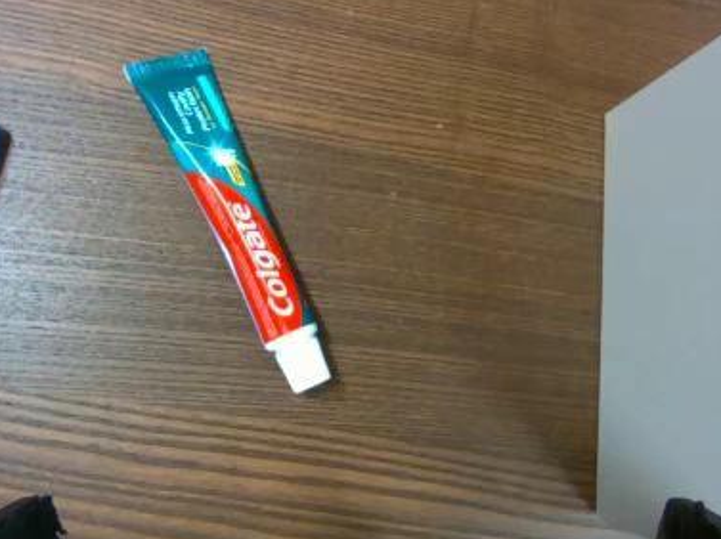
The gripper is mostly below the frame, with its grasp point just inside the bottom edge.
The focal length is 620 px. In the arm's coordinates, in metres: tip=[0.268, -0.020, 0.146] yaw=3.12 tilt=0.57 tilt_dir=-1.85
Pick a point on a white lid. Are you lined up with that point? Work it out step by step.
White lid: at (297, 354)
Where the gripper would land: (293, 428)
Offset right in the picture ~ 0.000 m
Offset up in the picture ~ 0.029 m
Picture right, in the arm's axes = (cos(yaw), sin(yaw)) = (cos(3.12), sin(3.12)) = (-1.000, 0.022)
Picture up, in the arm's axes = (-sin(yaw), cos(yaw)) = (-0.022, -1.000)
Move = offset right * picture right + offset up * picture up = 0.000 * (-1.000, 0.022) + 0.029 * (-0.022, -1.000) = (-0.001, -0.029) m
Target = tip + move = (0.268, -0.020) + (-0.001, -0.029) = (0.267, -0.049) m
Length of the move = sqrt((-0.001)**2 + (-0.029)**2) = 0.029 m
Lined up (within 0.02 m)? 0.029 >= 0.02, so no
